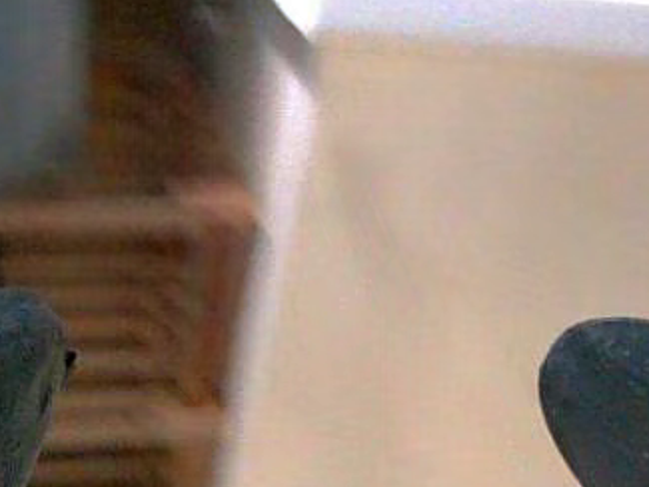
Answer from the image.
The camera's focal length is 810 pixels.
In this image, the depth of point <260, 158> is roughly 19.5 in.
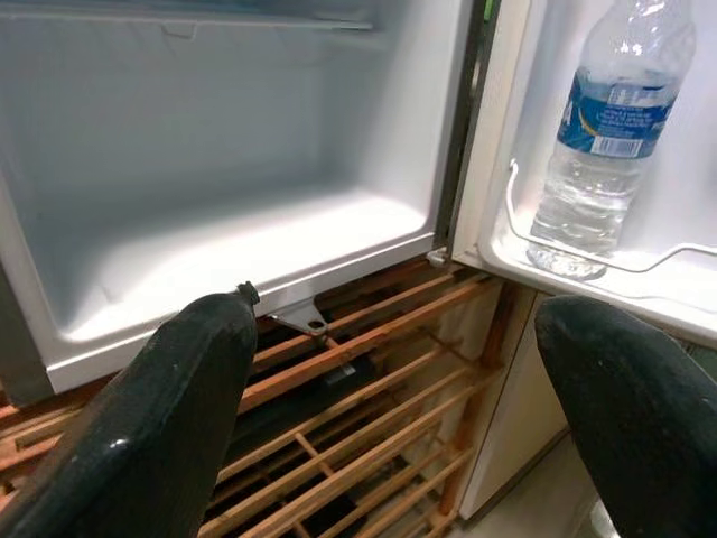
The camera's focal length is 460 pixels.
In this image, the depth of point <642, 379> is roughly 2.6 in.
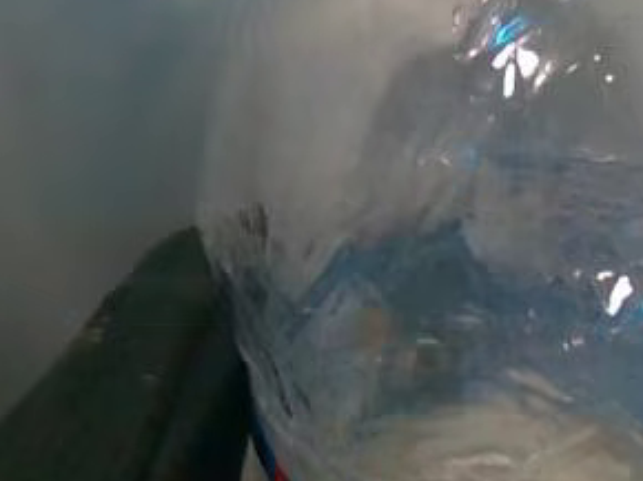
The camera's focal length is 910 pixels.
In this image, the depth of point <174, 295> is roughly 2.9 in.
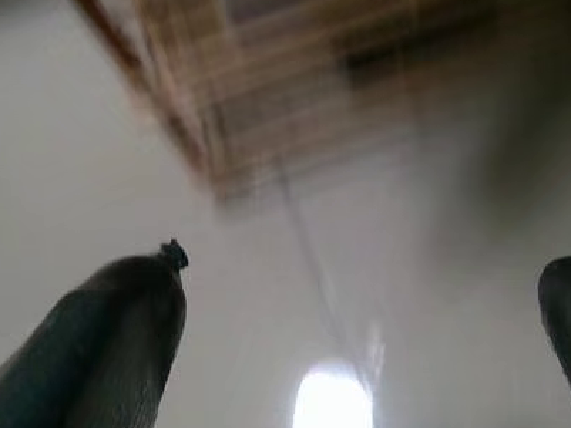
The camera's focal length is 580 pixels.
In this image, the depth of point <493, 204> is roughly 32.4 in.
